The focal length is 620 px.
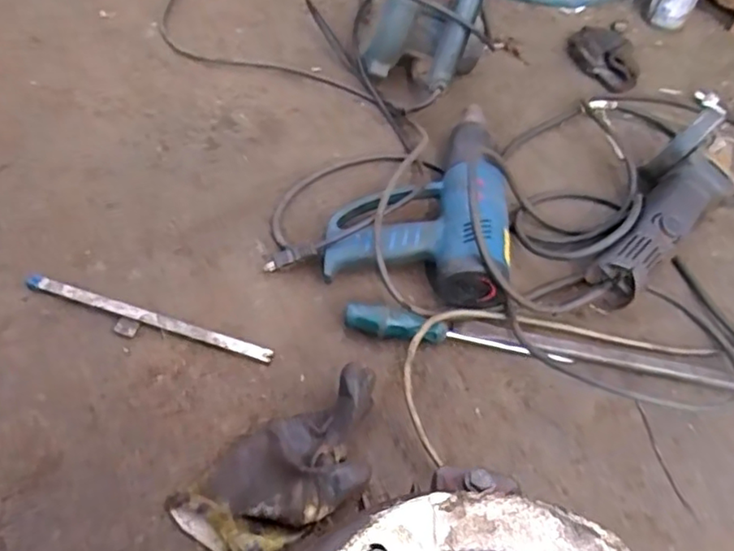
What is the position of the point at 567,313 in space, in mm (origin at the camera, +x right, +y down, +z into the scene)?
(201, 38, 626)

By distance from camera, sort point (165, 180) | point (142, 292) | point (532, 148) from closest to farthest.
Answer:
point (142, 292) → point (165, 180) → point (532, 148)

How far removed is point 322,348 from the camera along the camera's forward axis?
0.594 meters

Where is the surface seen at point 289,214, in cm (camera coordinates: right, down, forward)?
(-8.6, -6.8, 68.1)

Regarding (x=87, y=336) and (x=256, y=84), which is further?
(x=256, y=84)

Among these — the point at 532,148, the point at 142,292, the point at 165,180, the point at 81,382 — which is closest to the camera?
the point at 81,382

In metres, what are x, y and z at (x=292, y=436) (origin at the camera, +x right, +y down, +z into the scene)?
(-0.063, 0.136, 0.522)

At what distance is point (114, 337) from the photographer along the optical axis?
1.911 ft

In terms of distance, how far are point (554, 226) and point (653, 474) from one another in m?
0.282

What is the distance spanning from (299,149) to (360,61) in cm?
14.1

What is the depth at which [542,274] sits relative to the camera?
26.16 inches

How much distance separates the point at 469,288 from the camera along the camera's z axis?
604 millimetres

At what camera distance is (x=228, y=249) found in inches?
25.57

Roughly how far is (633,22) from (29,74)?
854 mm

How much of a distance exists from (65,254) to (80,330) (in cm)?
9.6

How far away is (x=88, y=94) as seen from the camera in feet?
2.490

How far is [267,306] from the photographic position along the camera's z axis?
61.8 cm

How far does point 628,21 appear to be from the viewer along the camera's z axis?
935mm

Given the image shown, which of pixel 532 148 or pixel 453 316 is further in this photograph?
pixel 532 148

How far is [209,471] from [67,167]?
0.401 meters

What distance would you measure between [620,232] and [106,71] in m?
0.650

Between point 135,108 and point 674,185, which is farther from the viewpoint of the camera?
point 135,108

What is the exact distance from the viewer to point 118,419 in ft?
1.778
